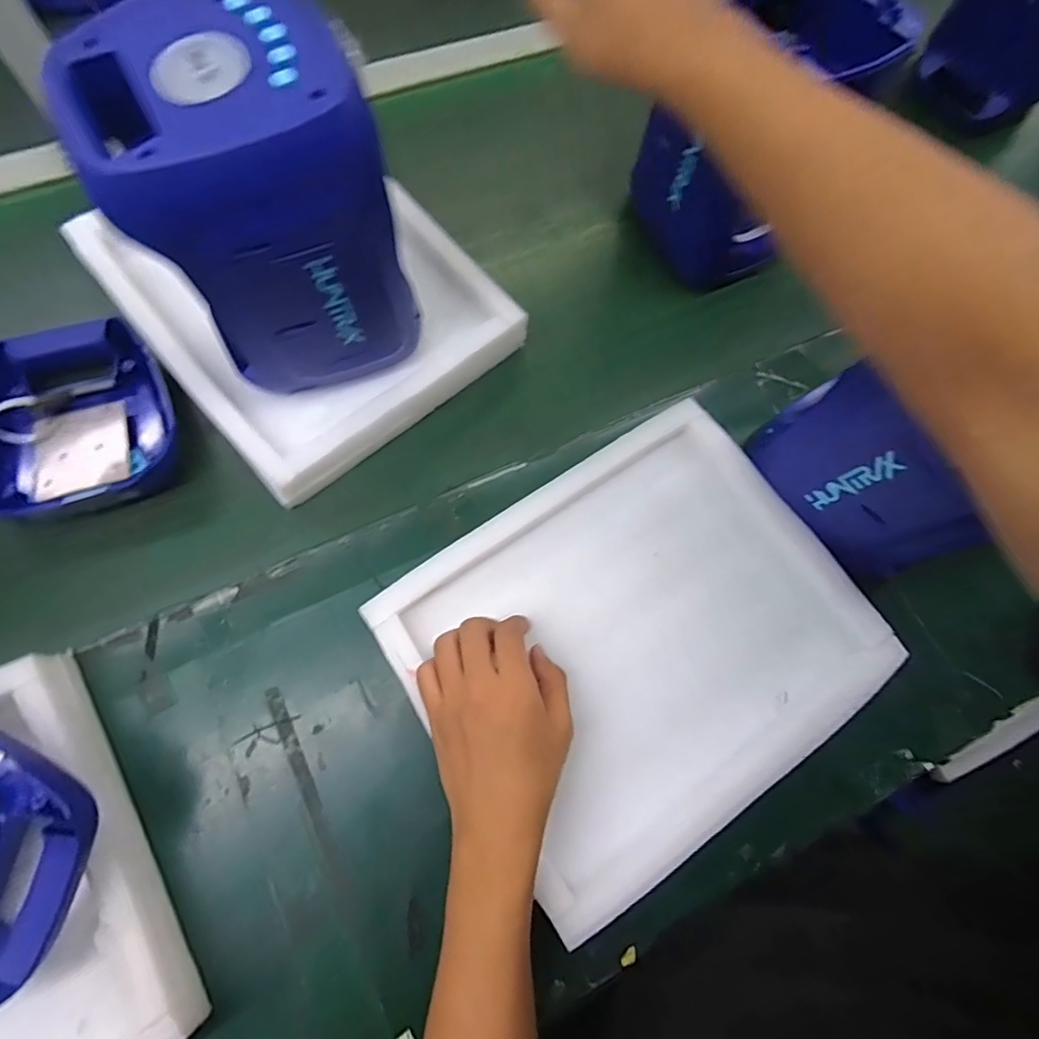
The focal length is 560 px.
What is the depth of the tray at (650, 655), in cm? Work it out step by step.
Endpoints: (537, 903), (902, 643)
Real size ≈ 37.6 cm
Size in pixels = √((902 − 537)² + (903 − 643)²) = 448 px
Depth = focal length × real size / size in pixels = 560 × 37.6 / 448 = 47.0 cm
